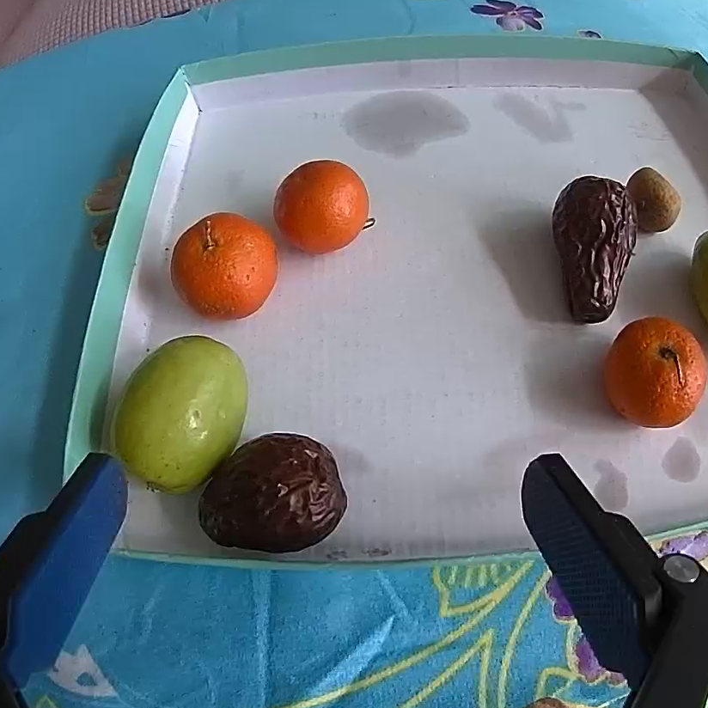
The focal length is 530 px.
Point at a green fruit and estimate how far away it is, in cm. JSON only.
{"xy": [182, 412], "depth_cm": 14.5}
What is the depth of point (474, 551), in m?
0.145
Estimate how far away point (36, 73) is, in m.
0.339
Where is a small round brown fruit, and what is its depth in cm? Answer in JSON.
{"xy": [277, 497], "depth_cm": 13.4}
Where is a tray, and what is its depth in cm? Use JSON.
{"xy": [425, 350], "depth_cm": 18.0}
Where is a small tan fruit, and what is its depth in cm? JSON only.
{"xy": [655, 195], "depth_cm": 17.7}
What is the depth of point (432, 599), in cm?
14.0
